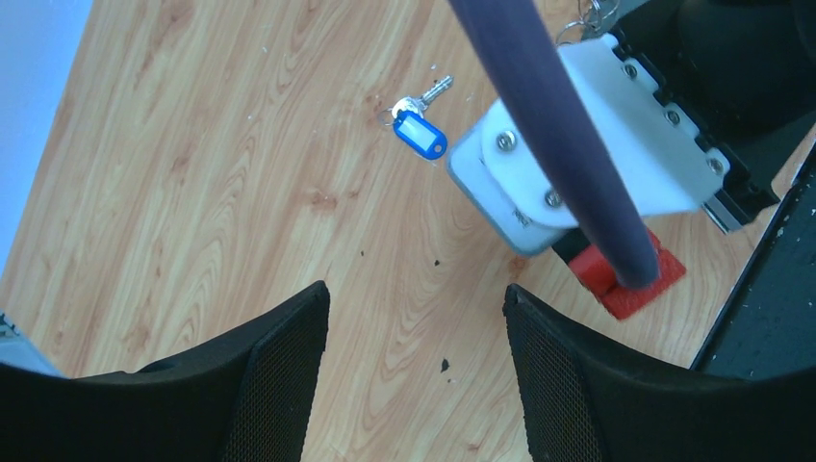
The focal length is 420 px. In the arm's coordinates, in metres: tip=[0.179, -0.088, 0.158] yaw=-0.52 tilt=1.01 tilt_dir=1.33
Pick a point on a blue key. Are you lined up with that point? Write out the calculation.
Blue key: pixel (415, 130)
Spot straight below the gripper: (503, 279)
Gap right in the picture: about -0.066 m
Gap up in the picture: about 0.111 m
Picture right, in the arm's axes = (cos(yaw), sin(yaw)) = (cos(-0.52), sin(-0.52)) = (0.868, -0.497)
Picture up, in the arm's axes = (-sin(yaw), cos(yaw)) = (0.497, 0.868)
Move = gap right * picture right + gap up * picture up = -0.066 * (0.868, -0.497) + 0.111 * (0.497, 0.868) = (-0.002, 0.129) m
Goal = tip + move = (0.179, -0.088) + (-0.002, 0.129) = (0.177, 0.041) m
Length of the move = sqrt((-0.002)^2 + 0.129^2) = 0.129 m
Lined up (within 0.02 m)? 0.129 >= 0.02, so no
